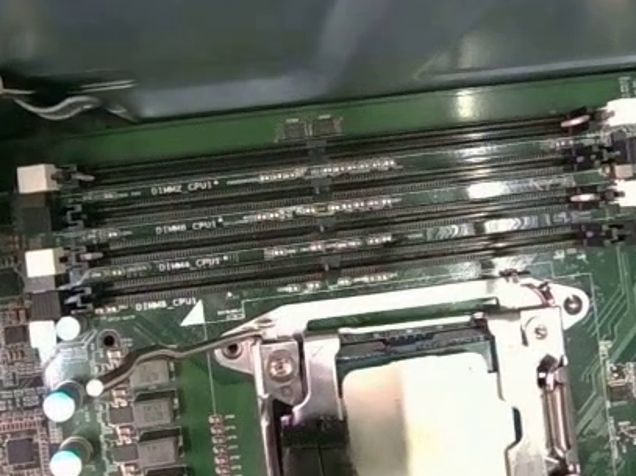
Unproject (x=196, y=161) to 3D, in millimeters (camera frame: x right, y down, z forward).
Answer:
(-32, -20, 163)

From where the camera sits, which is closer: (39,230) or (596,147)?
(39,230)

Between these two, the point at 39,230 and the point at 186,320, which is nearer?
the point at 39,230

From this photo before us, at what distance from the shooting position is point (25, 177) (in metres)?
0.143

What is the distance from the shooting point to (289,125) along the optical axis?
16.6cm

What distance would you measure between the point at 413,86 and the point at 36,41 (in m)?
0.098

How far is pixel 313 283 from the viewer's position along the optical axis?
0.167m

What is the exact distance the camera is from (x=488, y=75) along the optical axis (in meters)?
0.167

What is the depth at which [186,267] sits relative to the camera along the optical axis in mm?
163

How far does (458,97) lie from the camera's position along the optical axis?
0.170 m

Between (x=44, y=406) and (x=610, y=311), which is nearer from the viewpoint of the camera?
(x=44, y=406)

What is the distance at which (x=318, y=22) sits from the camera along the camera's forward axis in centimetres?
11.0

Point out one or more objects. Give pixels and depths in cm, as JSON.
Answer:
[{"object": "cpu", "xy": [430, 415], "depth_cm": 16.5}, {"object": "thin socket lever", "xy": [122, 370], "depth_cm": 16.2}]

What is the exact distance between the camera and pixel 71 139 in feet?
0.524

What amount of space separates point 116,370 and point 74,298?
2.5 centimetres

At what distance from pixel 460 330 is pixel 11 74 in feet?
0.406

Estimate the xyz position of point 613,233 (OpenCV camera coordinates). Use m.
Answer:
(0.075, -0.001, 0.163)

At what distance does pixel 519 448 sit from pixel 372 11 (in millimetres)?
120
